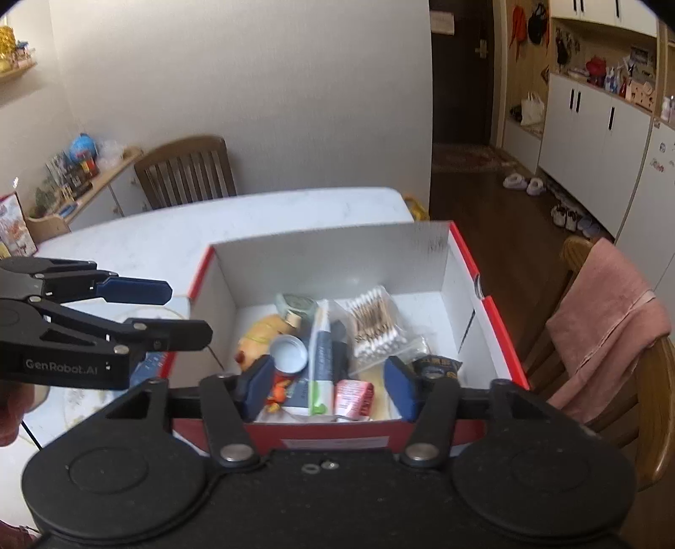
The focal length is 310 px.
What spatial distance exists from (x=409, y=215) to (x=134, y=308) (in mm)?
501

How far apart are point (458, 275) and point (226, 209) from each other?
50.3 centimetres

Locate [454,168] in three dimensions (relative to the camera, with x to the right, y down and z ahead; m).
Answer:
(1.027, -1.002, 2.353)

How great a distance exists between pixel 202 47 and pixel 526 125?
2528mm

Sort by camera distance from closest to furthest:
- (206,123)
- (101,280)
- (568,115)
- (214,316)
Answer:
(101,280)
(214,316)
(206,123)
(568,115)

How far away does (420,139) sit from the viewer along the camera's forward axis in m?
1.21

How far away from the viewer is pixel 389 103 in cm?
110.3

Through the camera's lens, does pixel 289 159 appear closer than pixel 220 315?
No

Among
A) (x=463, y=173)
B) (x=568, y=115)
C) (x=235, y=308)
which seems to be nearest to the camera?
(x=235, y=308)

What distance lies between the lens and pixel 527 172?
2.12m

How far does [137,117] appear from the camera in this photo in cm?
104.5

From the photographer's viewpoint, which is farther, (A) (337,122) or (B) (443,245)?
(A) (337,122)

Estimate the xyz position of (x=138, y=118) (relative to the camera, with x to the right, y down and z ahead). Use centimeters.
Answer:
(-85.7, -75.3, 105.0)

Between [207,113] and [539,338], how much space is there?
4.631 ft

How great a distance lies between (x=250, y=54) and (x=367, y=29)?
1.507ft

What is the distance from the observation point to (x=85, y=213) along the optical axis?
82.9 cm

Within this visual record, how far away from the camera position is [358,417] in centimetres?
25.5

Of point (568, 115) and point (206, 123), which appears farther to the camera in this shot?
point (568, 115)

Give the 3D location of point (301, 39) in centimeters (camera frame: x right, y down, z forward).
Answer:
(-11.5, -94.3, 90.9)

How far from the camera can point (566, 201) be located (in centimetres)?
178.5

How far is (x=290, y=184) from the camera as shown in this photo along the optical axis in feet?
4.43

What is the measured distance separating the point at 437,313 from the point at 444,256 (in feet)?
0.24

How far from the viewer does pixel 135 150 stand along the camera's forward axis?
1134 mm
